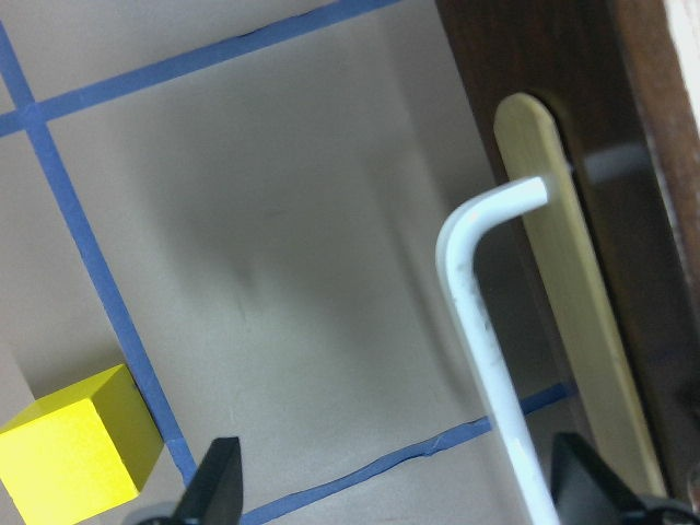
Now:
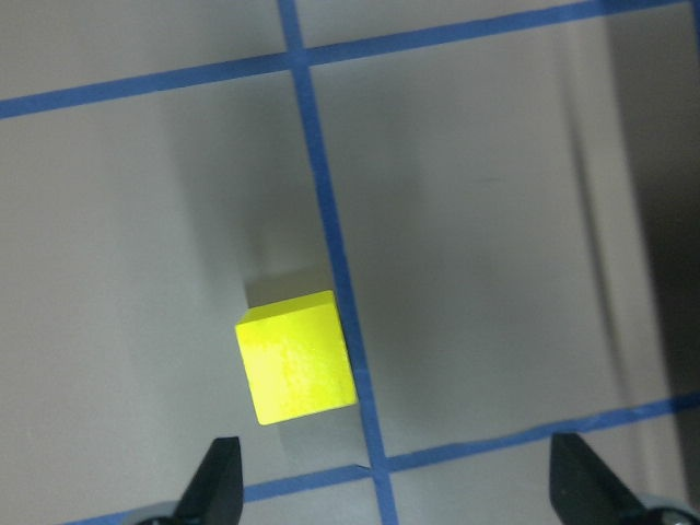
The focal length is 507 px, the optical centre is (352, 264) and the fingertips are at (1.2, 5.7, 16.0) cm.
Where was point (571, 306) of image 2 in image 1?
[393, 329]
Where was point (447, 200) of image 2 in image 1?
[234, 242]
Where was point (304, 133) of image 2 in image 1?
[55, 199]
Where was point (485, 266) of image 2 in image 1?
[290, 305]
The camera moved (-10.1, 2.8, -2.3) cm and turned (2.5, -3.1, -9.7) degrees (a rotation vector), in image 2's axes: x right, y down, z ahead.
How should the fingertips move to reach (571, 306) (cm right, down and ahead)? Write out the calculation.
In image 1: (393, 329)
Lens distortion: small
Corrected for the turn = (393, 329) rotated by (-2.5, 3.1, 9.7) degrees = (407, 360)
Shift in x = 407 - 571 = -164 px
Pixels from centre = 407 - 352 = 55 px
Depth = (focal length * move right - pixels from centre * move ahead) / shift = (507 * (-10.1) - 55 * (-2.3)) / (-164) = (-5120.7 - (-126.5)) / (-164) = -4994.2 / (-164) = 30.5 cm
Right of the camera = (x - centre x) * depth / focal length = (571 - 352) * 30.5 / 507 = 13.2 cm
Down from the camera = (y - centre y) * depth / focal length = (306 - 264) * 30.5 / 507 = 2.5 cm
From the fingertips = (right, down, depth) - fingertips = (13.2, 2.5, 30.5) - (1.2, 5.7, 16.0) = (12.0, -3.2, 14.5) cm
Is that point where the fingertips would close? no
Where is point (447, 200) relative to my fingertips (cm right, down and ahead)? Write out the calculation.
In image 1: (234, 242)
Lens distortion: small
Corrected for the turn = (234, 242) rotated by (-2.5, 3.1, 9.7) degrees = (266, 247)
Shift in x = 266 - 447 = -181 px
Pixels from centre = 266 - 352 = -86 px
Depth = (focal length * move right - pixels from centre * move ahead) / shift = (507 * (-10.1) - (-86) * (-2.3)) / (-181) = (-5120.7 - 197.8) / (-181) = -5318.5 / (-181) = 29.4 cm
Right of the camera = (x - centre x) * depth / focal length = (447 - 352) * 29.4 / 507 = 5.5 cm
Down from the camera = (y - centre y) * depth / focal length = (200 - 264) * 29.4 / 507 = -3.7 cm
From the fingertips = (right, down, depth) - fingertips = (5.5, -3.7, 29.4) - (1.2, 5.7, 16.0) = (4.3, -9.4, 13.4) cm
Is that point where the fingertips would close? no
